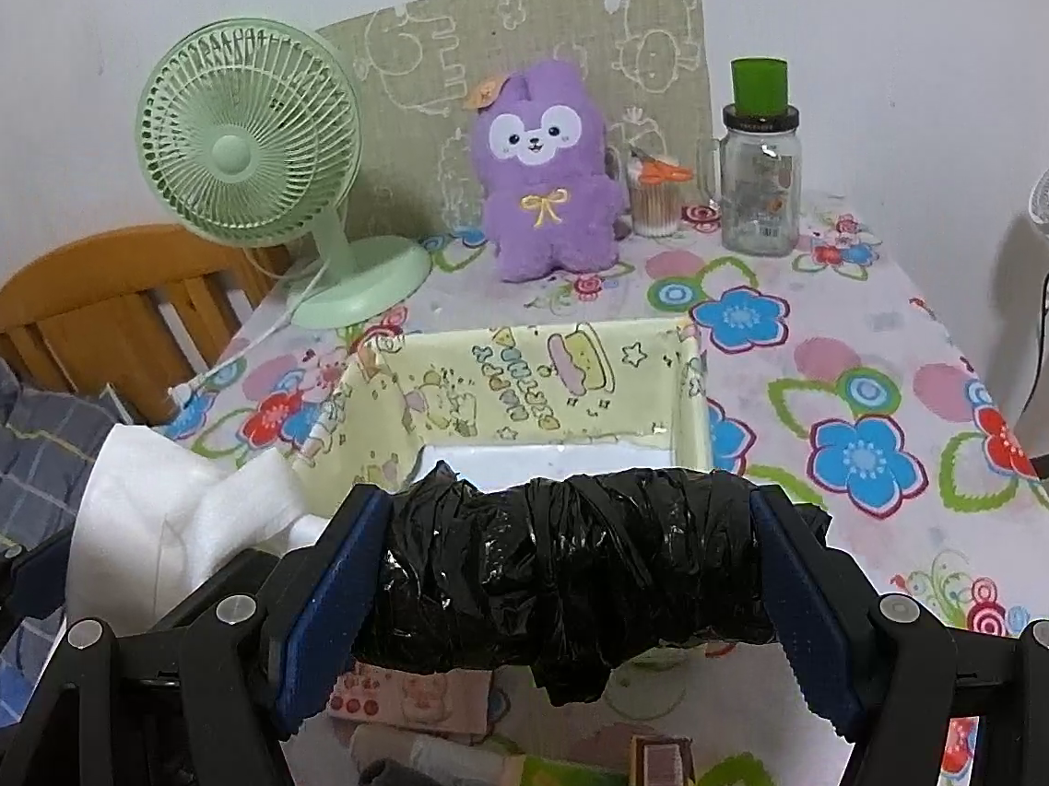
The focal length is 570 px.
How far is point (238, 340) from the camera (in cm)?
55.7
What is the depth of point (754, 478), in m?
0.324
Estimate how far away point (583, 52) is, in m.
0.545
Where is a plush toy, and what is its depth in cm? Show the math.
Location: (553, 203)
Edges: (481, 179), (604, 161)
Size in pixels = √((604 - 481)² + (179 - 161)²) = 124 px
True size ≈ 12.1 cm
Depth = focal length · true size / size in pixels = 570 · 12.1 / 124 = 55.6 cm
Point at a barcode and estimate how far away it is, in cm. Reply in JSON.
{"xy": [661, 760], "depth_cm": 16.7}
